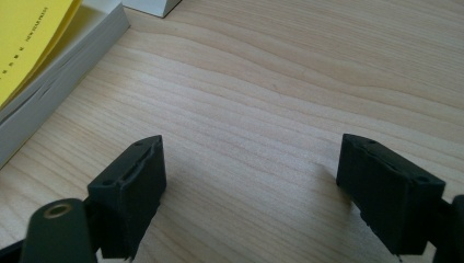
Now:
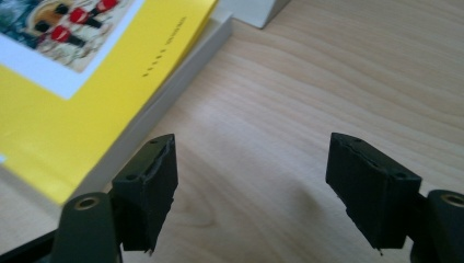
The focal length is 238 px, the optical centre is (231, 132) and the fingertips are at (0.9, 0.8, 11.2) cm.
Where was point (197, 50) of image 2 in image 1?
[75, 45]
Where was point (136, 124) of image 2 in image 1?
out of view
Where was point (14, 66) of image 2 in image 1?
out of view
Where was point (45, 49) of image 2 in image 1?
out of view
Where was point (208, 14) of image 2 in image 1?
[78, 1]
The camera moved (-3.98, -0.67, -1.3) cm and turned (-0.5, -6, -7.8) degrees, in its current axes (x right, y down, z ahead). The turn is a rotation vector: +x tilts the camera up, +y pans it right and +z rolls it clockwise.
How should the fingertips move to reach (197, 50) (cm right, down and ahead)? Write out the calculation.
Match in image 1: (75, 45)
Lens distortion: small
Without the rotation = (75, 45) rotated by (0.5, 6, 7.8) degrees = (120, 30)
Shift in x = 120 - 197 = -77 px
Pixels from centre = 120 - 231 = -111 px
Depth = (focal length * move right - pixels from centre * move ahead) / shift = (238 * (-3.98) - (-111) * (-1.3)) / (-77) = (-947.24 - 144.3) / (-77) = -1091.54 / (-77) = 14.2 cm
Right of the camera = (x - centre x) * depth / focal length = (197 - 231) * 14.2 / 238 = -2.0 cm
Down from the camera = (y - centre y) * depth / focal length = (50 - 132) * 14.2 / 238 = -4.9 cm
From the fingertips = (right, down, depth) - fingertips = (-2.0, -4.9, 14.2) - (0.9, 0.8, 11.2) = (-2.9, -5.7, 3.0) cm
Between the fingers? no
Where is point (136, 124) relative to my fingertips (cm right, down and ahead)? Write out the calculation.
Match in image 1: out of view, so can't triangulate
Depth by eye ≈ 11.8 cm
Right of the camera = (x - centre x) * depth / focal length = (136 - 231) * 11.8 / 238 = -4.7 cm
Down from the camera = (y - centre y) * depth / focal length = (124 - 132) * 11.8 / 238 = -0.4 cm
From the fingertips = (right, down, depth) - fingertips = (-4.7, -0.4, 11.8) - (0.9, 0.8, 11.2) = (-5.6, -1.2, 0.6) cm
Between the fingers? no
